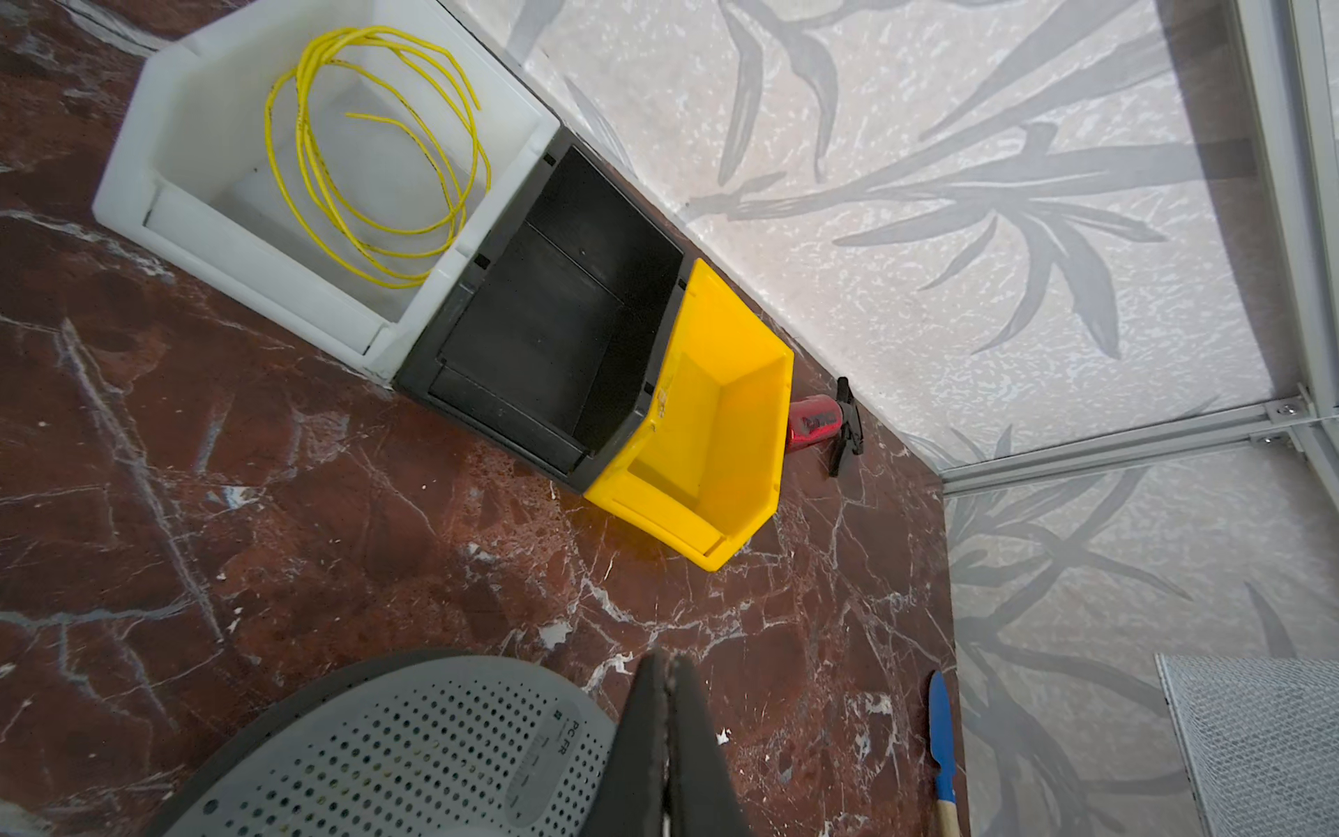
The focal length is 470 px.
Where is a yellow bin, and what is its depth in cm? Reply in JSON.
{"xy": [690, 480], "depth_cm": 39.3}
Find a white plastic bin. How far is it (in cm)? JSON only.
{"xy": [216, 187], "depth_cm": 23.3}
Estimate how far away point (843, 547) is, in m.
0.514
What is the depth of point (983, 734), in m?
0.615
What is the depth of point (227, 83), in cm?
20.0
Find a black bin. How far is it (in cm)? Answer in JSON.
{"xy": [537, 356], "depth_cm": 33.2}
